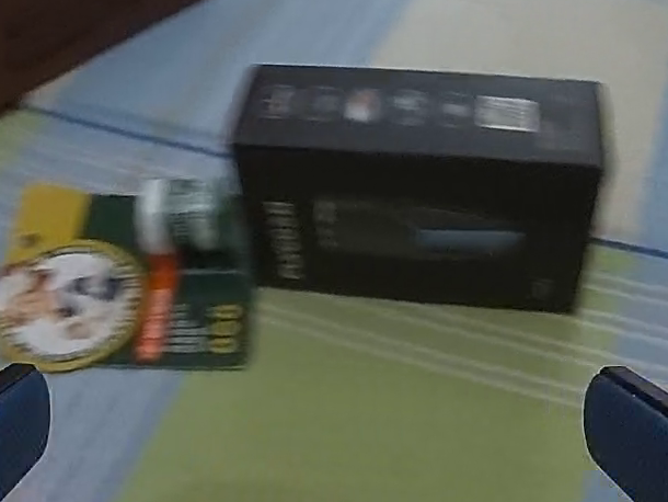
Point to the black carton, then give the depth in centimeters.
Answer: <419, 203>, 27.2 centimeters
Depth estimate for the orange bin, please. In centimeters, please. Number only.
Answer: no orange bin in this image
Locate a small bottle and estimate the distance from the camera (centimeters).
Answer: <181, 214>, 31.7 centimeters
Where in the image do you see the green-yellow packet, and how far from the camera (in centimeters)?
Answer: <124, 291>, 32.6 centimeters
